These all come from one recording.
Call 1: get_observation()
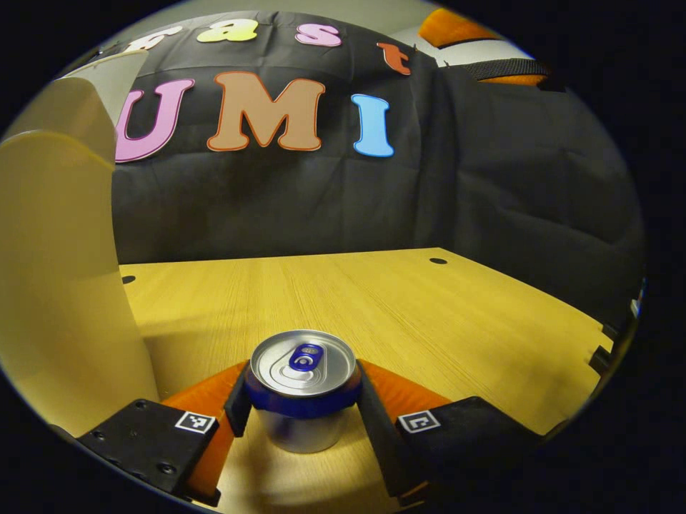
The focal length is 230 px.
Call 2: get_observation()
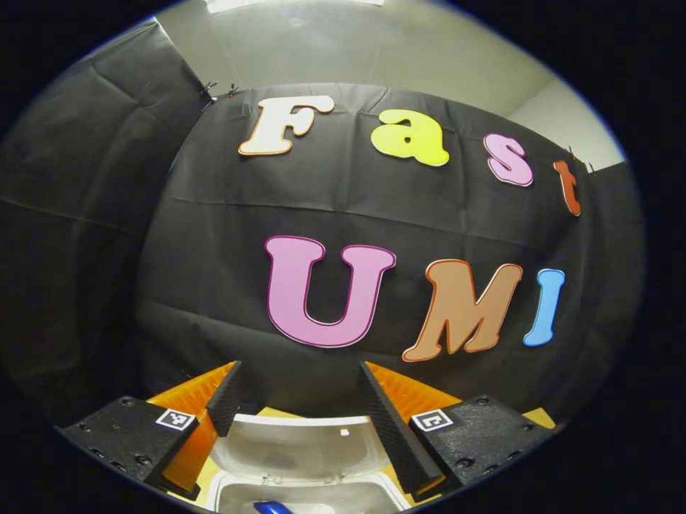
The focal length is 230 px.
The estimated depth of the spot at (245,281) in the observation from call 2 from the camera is 50.5 centimetres.
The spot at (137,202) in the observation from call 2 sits 40.7 centimetres from the camera.
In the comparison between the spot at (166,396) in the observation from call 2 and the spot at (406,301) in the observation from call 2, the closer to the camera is the spot at (166,396) in the observation from call 2.
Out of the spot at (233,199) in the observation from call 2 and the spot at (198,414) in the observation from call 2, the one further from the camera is the spot at (233,199) in the observation from call 2.
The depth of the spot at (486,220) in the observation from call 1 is 67.6 centimetres.
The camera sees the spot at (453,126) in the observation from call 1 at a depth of 65.8 centimetres.
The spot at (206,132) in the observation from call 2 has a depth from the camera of 55.8 centimetres.
